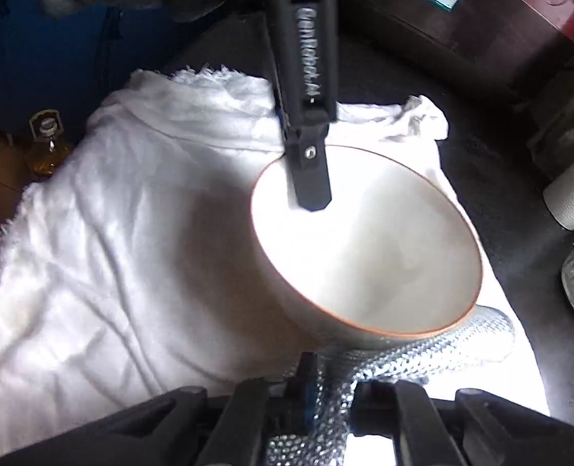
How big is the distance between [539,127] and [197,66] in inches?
19.13

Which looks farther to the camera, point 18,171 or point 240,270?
point 18,171

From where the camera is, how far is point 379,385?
96mm

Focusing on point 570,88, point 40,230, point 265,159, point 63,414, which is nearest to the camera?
point 63,414

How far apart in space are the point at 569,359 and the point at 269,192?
0.978 feet

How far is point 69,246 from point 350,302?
146 mm

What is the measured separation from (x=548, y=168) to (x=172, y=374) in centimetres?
52.8

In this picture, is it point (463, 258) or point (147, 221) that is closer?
point (463, 258)

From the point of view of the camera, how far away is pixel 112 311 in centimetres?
16.6

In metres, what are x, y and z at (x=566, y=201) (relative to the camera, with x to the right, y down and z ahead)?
(0.336, -0.047, 0.377)

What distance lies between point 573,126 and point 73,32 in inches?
38.42

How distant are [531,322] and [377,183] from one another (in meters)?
0.199

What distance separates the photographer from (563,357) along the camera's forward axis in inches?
10.08

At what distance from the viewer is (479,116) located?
0.459 m

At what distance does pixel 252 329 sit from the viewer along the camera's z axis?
186 millimetres

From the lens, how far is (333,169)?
0.187 meters

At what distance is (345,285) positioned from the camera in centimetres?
17.7

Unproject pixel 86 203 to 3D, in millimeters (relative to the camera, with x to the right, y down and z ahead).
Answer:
(-114, -19, 195)

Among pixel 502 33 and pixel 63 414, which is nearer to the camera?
pixel 63 414

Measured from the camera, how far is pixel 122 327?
0.164 metres

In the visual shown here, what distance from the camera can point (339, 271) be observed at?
0.180 meters

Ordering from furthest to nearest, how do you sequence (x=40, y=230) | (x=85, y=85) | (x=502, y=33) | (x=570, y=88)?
(x=85, y=85) → (x=570, y=88) → (x=502, y=33) → (x=40, y=230)

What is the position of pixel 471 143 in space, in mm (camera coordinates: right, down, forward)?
(210, -108, 400)
